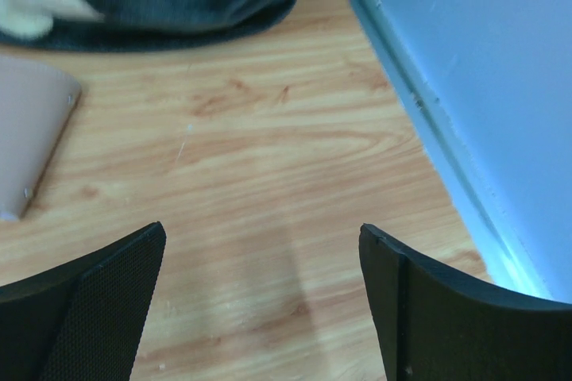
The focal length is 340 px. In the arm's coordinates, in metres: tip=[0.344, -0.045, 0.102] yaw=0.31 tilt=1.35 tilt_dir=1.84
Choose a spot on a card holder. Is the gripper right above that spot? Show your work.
Card holder: pixel (9, 97)
Where the gripper would land: (245, 276)
Gap right in the picture ≈ -0.161 m
Gap up in the picture ≈ 0.102 m
Picture right, in the arm's axes = (cos(yaw), sin(yaw)) = (cos(0.31), sin(0.31)) = (0.952, 0.305)
Picture up, in the arm's axes = (-sin(yaw), cos(yaw)) = (-0.305, 0.952)
Move = gap right · picture right + gap up · picture up = -0.161 · (0.952, 0.305) + 0.102 · (-0.305, 0.952) = (-0.184, 0.048) m
New position = tip + move = (0.344, -0.045) + (-0.184, 0.048) = (0.160, 0.003) m
Distance to move = √((-0.184)² + 0.048²) = 0.190 m
Lined up (within 0.02 m)? 0.190 ≥ 0.02, so no
